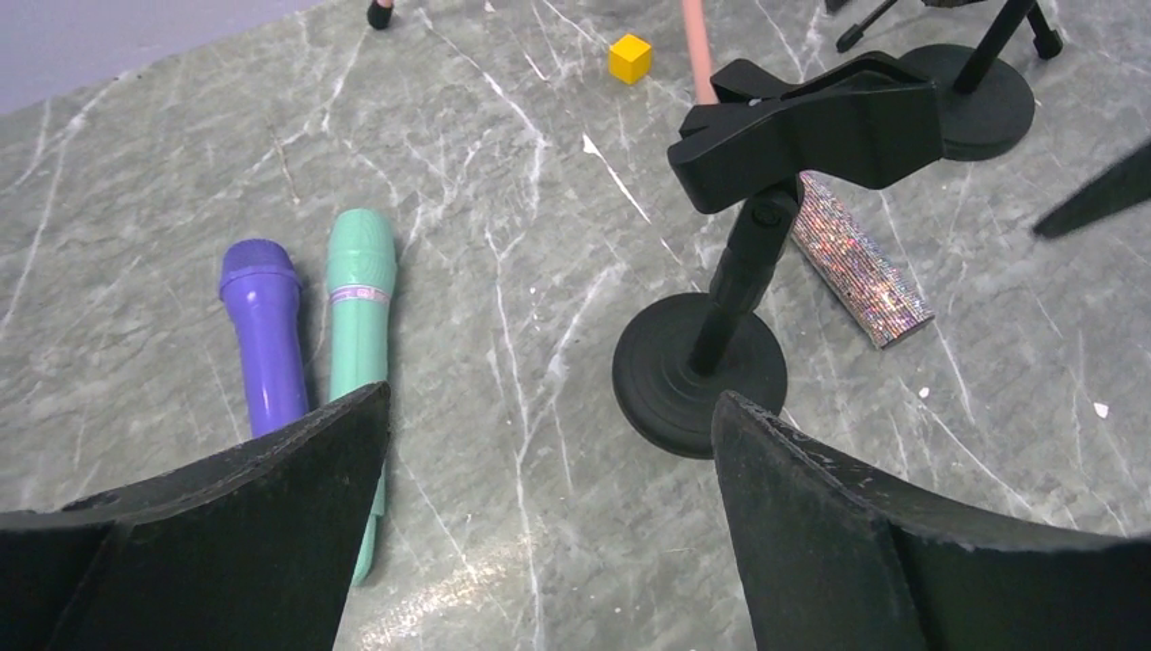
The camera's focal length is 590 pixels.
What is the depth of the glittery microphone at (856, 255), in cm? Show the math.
Physical span ≈ 3.8 cm
Endpoints: (825, 280), (873, 242)
Span in the image = sqrt((873 - 825)^2 + (280 - 242)^2) = 61 px
Distance = focal length * physical span / span in the image = 590 * 3.8 / 61 = 36.8 cm
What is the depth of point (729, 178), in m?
0.195
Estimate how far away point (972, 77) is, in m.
0.444
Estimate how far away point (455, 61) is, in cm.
51.4
